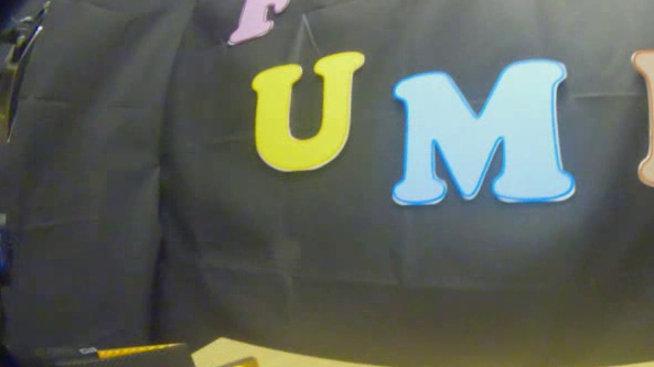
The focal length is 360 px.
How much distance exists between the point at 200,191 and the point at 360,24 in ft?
2.158

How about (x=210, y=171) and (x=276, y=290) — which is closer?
(x=276, y=290)

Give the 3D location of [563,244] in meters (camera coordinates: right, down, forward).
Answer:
(0.401, 0.116, 0.501)

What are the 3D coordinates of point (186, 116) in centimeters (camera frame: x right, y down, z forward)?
(-46.9, -24.2, 105.4)

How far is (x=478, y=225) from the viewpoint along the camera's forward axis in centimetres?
59.2

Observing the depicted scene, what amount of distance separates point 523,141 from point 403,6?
0.500m

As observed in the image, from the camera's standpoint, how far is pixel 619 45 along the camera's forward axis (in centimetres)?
47.9

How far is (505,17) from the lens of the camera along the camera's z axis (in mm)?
627

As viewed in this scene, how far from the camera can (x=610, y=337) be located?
42.9cm

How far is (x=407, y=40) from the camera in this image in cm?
74.2

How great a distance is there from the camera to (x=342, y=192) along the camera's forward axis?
0.763m

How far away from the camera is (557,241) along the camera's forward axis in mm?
507

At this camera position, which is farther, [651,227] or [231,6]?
[231,6]

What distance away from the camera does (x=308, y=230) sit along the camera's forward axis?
801mm

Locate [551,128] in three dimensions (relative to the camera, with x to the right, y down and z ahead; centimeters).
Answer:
(38.8, -12.5, 53.2)

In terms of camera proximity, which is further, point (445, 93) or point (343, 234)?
point (343, 234)

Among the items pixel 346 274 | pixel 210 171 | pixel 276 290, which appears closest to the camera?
pixel 346 274

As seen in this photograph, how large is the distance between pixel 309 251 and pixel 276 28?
28.69 inches

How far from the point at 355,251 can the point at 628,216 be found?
542mm

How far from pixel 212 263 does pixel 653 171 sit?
1.081m

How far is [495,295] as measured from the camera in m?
0.559

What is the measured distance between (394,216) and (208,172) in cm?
58.9

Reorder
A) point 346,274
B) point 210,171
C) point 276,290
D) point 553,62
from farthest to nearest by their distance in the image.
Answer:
1. point 210,171
2. point 276,290
3. point 346,274
4. point 553,62
